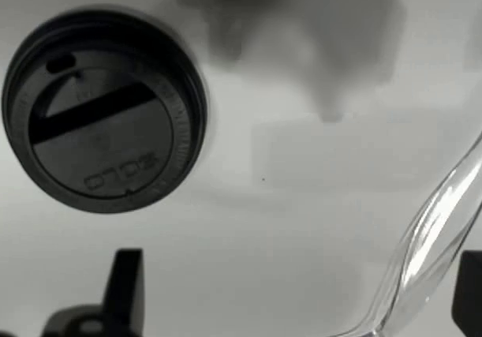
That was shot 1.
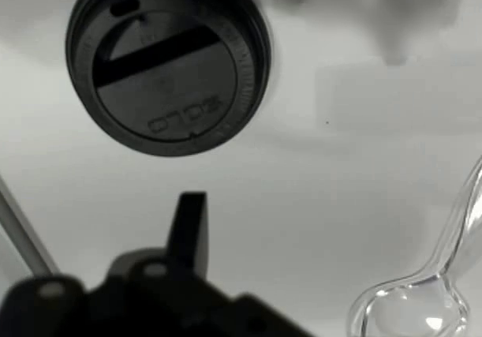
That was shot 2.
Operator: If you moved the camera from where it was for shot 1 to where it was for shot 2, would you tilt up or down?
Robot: Down
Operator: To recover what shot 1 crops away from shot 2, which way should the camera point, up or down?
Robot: Down
